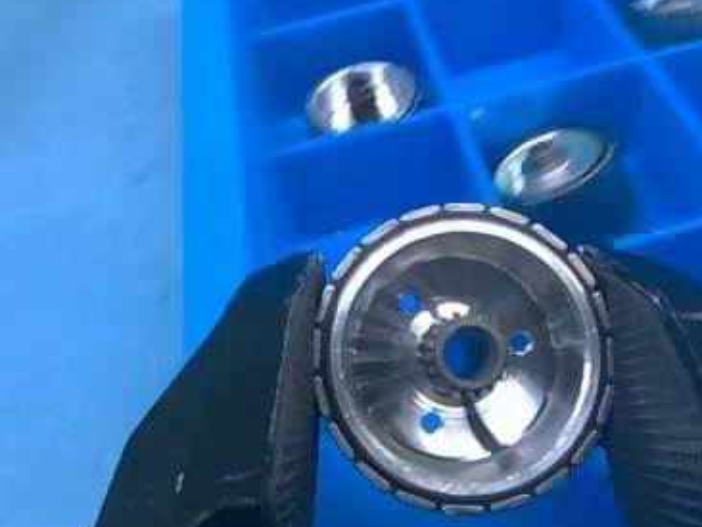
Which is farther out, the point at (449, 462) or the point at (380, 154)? The point at (380, 154), it's more distant.
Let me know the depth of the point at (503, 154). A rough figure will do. Roughly 20 cm.
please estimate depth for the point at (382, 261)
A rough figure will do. It's roughly 10 cm from the lens.
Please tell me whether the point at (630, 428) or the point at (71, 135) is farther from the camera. It would be the point at (71, 135).
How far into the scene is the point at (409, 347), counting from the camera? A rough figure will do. Depth: 10 cm.
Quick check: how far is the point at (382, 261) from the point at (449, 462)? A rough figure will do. Best guess: 3 cm.
